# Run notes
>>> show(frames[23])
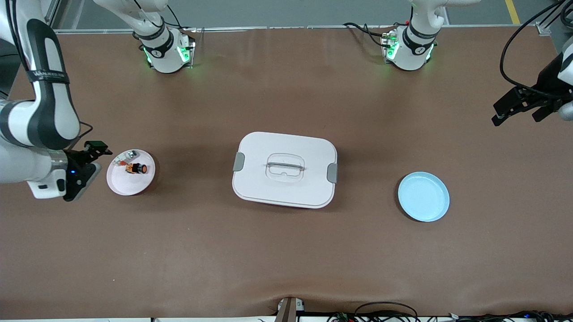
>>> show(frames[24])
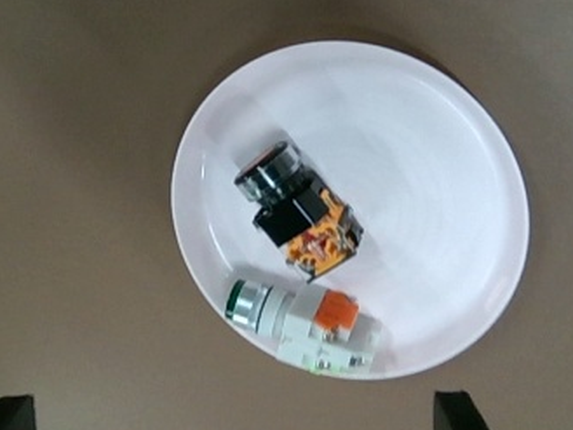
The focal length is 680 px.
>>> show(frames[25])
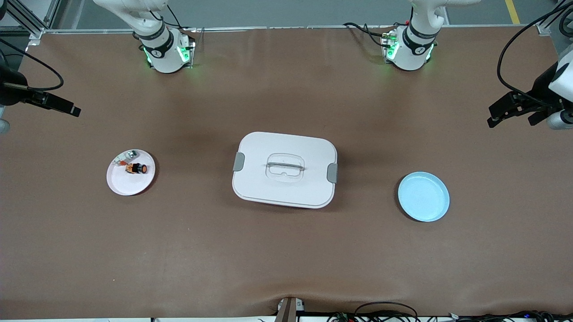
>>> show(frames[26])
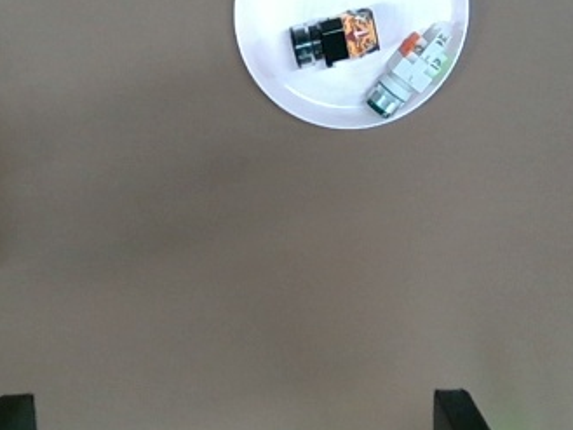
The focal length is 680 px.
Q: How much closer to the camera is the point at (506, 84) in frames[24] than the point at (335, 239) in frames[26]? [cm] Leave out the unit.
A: 30.1
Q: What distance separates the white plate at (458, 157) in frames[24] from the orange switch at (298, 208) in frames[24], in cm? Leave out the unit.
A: 8.3
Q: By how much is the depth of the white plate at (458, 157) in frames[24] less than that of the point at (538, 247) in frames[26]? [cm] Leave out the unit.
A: 28.4
